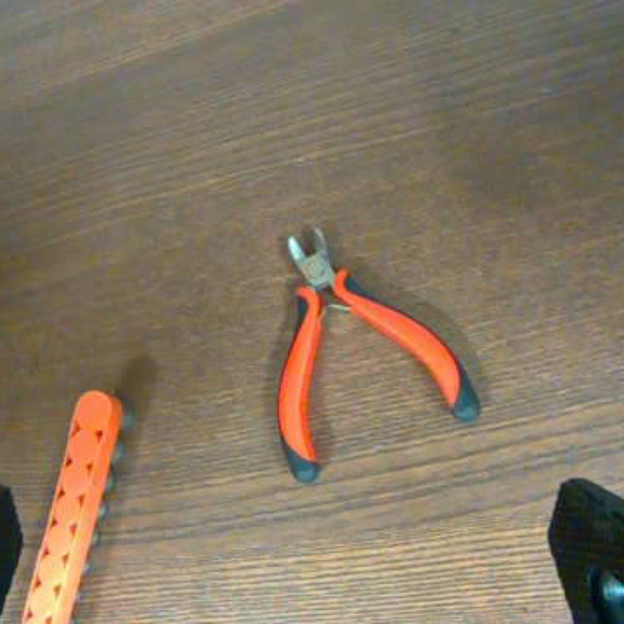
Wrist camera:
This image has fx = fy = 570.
The orange perforated stick at (97, 416) closer than 3.2 inches to the fingertips? no
